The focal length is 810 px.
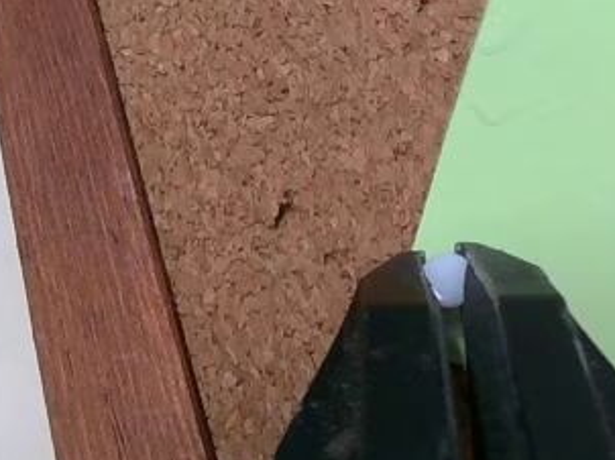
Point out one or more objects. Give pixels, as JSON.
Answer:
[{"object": "white pushpin", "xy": [442, 283]}]

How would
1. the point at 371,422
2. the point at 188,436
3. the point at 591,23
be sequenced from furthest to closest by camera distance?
the point at 591,23, the point at 188,436, the point at 371,422

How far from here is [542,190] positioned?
0.11 m

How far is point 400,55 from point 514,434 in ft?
0.23

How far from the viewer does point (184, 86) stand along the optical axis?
0.12 m

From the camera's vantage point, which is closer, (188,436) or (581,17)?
(188,436)

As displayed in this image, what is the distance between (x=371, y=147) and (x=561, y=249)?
1.19 inches

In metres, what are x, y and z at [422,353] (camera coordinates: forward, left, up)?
(0.076, -0.011, -0.012)

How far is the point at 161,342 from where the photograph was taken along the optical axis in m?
0.10

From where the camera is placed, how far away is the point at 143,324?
10.6 centimetres

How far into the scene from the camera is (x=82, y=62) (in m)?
0.12

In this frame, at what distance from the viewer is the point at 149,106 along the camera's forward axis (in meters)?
0.12

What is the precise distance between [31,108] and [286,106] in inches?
1.47

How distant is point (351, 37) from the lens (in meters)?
0.12

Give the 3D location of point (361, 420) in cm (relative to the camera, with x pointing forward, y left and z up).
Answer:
(6.9, -0.5, -1.6)

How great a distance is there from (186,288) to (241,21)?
44 millimetres

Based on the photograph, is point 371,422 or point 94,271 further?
point 94,271

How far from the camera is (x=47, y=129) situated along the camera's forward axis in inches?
4.67
